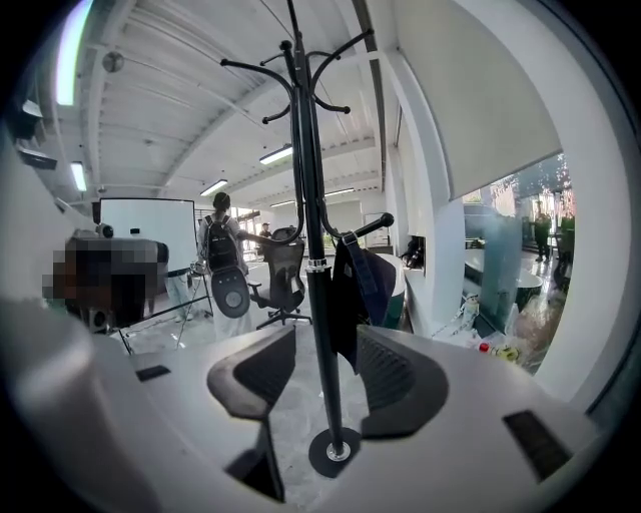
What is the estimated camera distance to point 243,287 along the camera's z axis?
1326 millimetres

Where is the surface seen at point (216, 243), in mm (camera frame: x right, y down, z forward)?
(-941, -87, 1203)

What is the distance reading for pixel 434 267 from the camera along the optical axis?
81.4 centimetres

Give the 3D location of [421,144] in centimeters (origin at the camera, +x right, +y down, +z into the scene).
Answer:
(61.9, -67.9, 72.2)

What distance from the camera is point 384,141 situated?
244.3cm

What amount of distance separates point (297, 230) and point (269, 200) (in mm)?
4235

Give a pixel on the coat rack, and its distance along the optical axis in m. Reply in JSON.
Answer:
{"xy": [308, 199], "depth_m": 0.277}

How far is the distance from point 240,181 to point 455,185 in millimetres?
4765

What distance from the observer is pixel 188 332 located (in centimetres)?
160.3

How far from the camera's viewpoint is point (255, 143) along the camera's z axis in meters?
2.363

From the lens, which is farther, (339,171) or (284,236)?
(339,171)

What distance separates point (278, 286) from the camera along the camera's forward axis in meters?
1.474

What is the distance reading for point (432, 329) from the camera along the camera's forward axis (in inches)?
29.68

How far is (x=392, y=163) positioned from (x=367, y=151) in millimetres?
977

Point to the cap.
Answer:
(363, 287)

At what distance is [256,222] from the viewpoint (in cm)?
409.3

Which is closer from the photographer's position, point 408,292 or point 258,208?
point 408,292

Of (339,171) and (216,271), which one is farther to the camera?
(339,171)

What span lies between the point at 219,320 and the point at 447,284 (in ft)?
6.817

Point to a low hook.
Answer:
[369,230]
